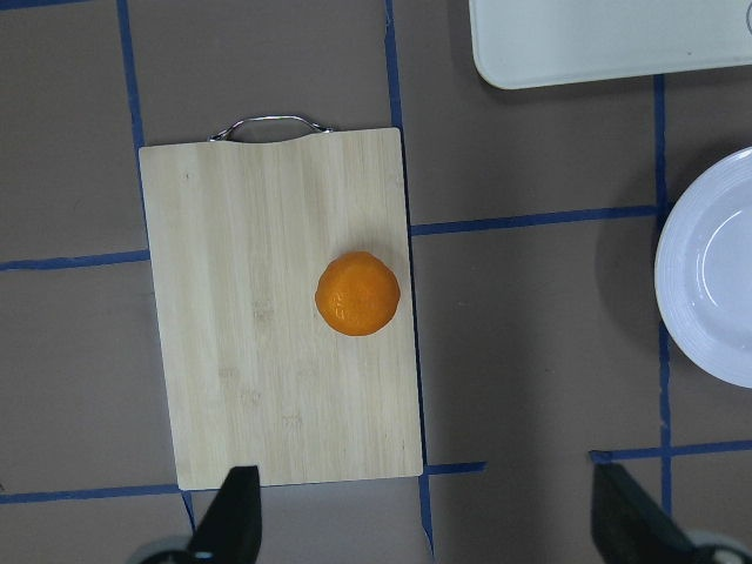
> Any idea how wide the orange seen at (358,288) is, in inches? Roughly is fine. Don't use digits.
three inches
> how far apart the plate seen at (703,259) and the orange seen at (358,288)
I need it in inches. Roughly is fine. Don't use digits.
thirteen inches
